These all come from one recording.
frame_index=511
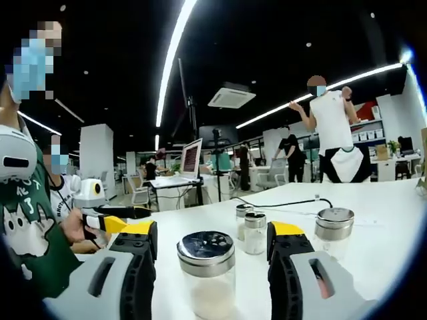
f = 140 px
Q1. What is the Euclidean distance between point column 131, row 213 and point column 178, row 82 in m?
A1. About 2.99 meters.

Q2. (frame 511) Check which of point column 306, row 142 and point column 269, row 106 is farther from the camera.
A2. Point column 269, row 106 sits farther back.

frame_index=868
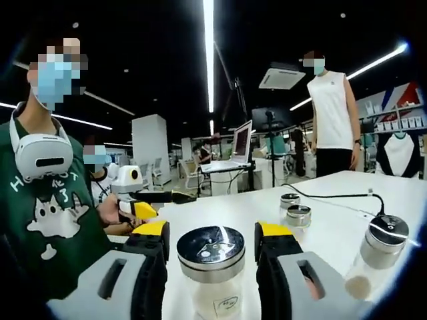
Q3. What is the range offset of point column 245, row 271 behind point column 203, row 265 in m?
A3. Point column 245, row 271 sits 0.10 meters further back.

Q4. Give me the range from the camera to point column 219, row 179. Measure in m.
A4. It's about 2.04 meters away.

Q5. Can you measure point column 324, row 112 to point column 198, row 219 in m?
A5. Roughly 1.18 meters.

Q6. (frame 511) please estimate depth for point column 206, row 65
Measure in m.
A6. Roughly 2.17 meters from the viewpoint.

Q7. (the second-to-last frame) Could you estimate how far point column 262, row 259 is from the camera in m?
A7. 0.21 meters.

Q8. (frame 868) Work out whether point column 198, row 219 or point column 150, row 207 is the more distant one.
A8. Point column 198, row 219.

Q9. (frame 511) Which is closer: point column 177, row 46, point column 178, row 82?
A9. Point column 177, row 46, it seems.

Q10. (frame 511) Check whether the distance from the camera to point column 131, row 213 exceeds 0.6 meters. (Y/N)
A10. N.

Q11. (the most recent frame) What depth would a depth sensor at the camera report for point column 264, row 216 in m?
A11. Roughly 0.37 meters.

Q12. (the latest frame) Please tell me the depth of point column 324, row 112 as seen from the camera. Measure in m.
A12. 0.82 meters or so.

